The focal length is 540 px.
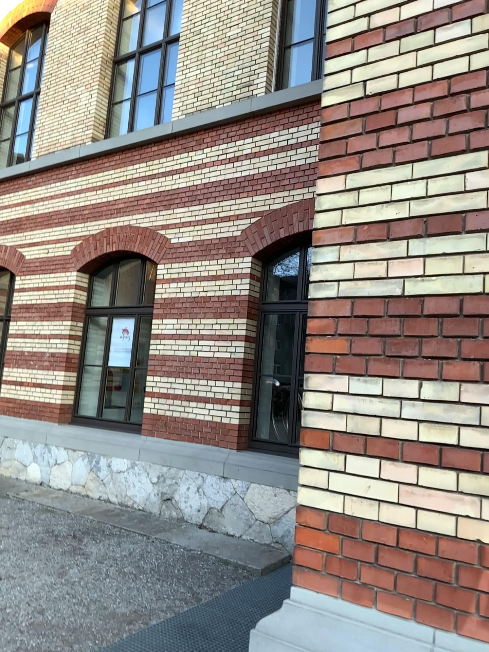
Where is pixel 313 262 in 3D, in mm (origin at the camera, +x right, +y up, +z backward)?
(272, 221, -2115)

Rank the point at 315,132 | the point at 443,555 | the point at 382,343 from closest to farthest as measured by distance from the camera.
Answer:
the point at 443,555
the point at 382,343
the point at 315,132

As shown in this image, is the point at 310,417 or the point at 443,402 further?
the point at 310,417

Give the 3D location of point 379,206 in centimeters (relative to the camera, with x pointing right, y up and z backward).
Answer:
(50, 42, -200)

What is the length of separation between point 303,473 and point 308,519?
0.53ft

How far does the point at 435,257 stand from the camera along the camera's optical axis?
185 cm

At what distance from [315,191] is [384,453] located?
1.05 metres

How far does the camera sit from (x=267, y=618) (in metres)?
1.92

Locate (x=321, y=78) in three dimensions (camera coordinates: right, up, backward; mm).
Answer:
(322, 1000, -2256)

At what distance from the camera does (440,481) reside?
5.67 ft

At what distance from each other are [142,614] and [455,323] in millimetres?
3483

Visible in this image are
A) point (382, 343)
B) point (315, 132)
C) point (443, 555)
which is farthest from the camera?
point (315, 132)

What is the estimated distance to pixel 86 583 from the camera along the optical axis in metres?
4.16

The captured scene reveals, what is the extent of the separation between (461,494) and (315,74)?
5.67 feet

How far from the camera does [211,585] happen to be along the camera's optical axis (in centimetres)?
442

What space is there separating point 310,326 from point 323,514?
2.27 feet

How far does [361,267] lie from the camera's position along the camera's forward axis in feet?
6.57

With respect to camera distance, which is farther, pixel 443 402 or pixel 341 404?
pixel 341 404

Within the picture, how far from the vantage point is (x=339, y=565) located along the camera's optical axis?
188cm

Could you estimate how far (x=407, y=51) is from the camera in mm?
2035

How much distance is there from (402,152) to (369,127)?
19 cm

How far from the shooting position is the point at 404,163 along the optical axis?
1970 millimetres
